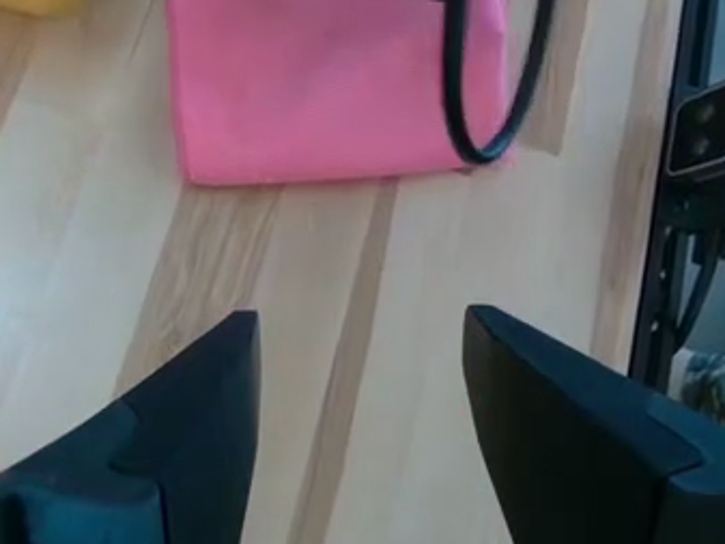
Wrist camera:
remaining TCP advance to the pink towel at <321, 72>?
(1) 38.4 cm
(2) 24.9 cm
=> (2)
